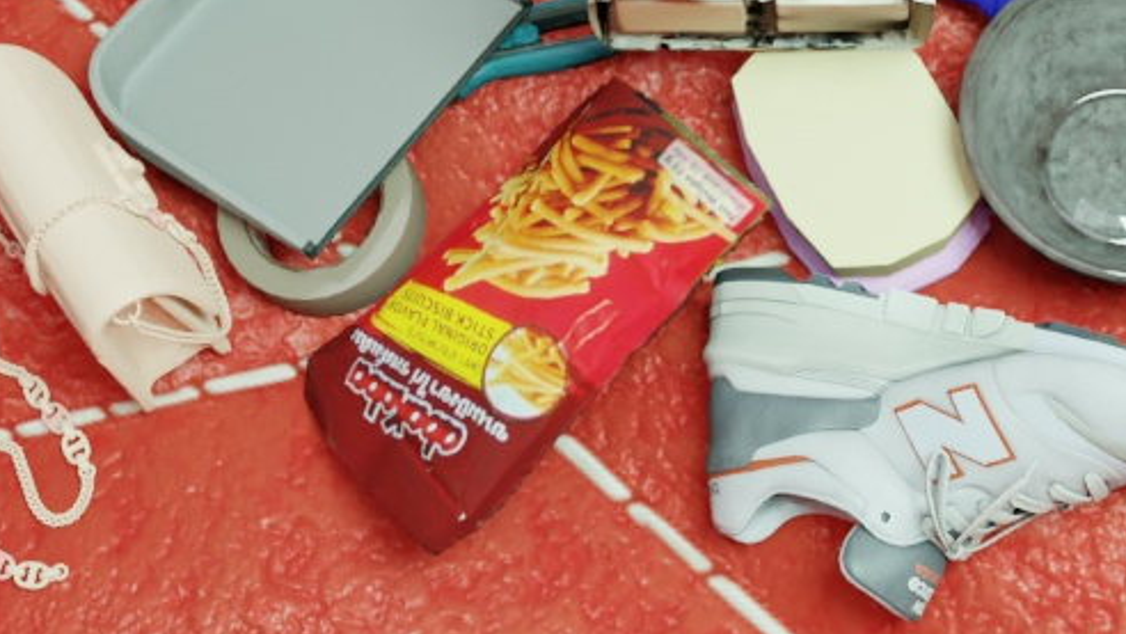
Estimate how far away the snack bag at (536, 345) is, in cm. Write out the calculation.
Opposite edges: (355, 484), (701, 141)
Real size ≈ 21.4 cm
Size in the image = √((701 − 355)² + (484 − 141)²) = 487 px
Focal length ≈ 2100 px
Depth = focal length × real size ÷ size in the image = 2100 × 21.4 ÷ 487 = 92.3 cm
